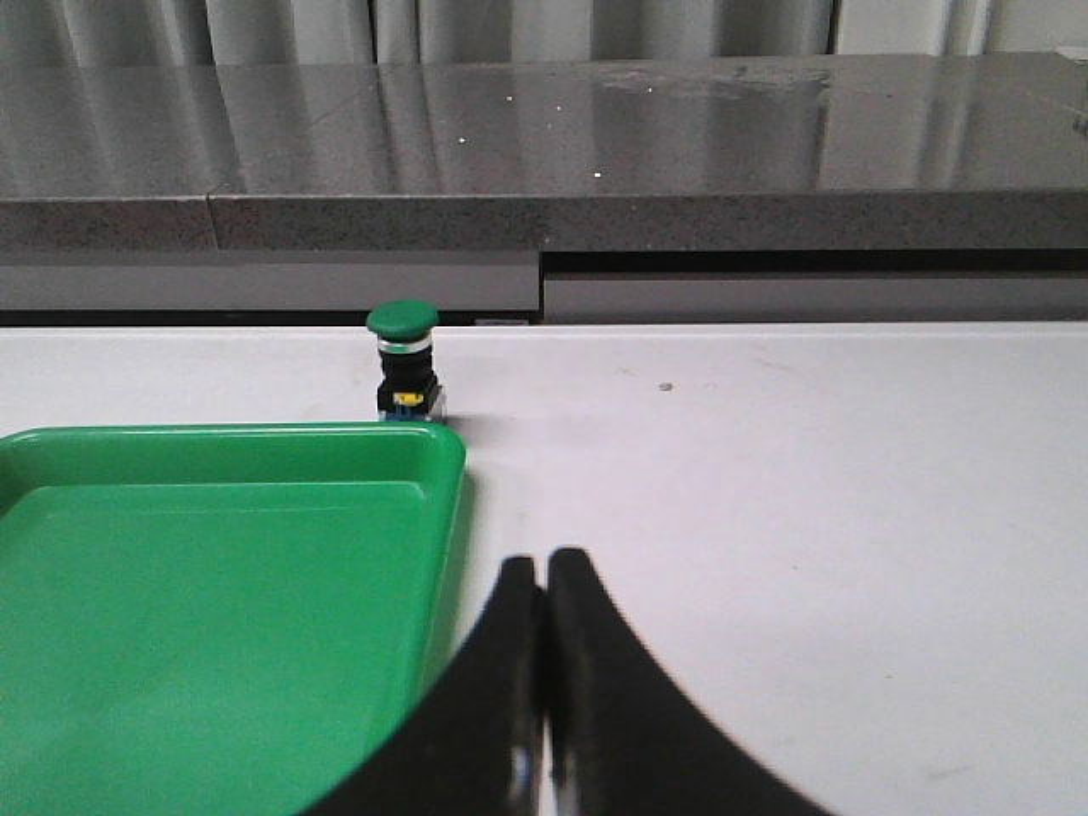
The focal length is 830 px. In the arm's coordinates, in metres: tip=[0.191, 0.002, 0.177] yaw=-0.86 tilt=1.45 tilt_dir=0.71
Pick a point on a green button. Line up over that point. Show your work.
Green button: pixel (402, 322)
Where the gripper would land: below the picture
Gap right in the picture ~ -0.079 m
Gap up in the picture ~ 0.315 m
Picture right, in the arm's axes = (cos(yaw), sin(yaw)) = (cos(-0.86), sin(-0.86)) = (0.652, -0.758)
Picture up, in the arm's axes = (-sin(yaw), cos(yaw)) = (0.758, 0.652)
Move = gap right * picture right + gap up * picture up = -0.079 * (0.652, -0.758) + 0.315 * (0.758, 0.652) = (0.187, 0.265) m
New position = tip + move = (0.191, 0.002) + (0.187, 0.265) = (0.378, 0.267) m
Length of the move = sqrt(0.187**2 + 0.265**2) = 0.324 m
Lined up before the move (within 0.02 m)? 0.324 >= 0.02, so no
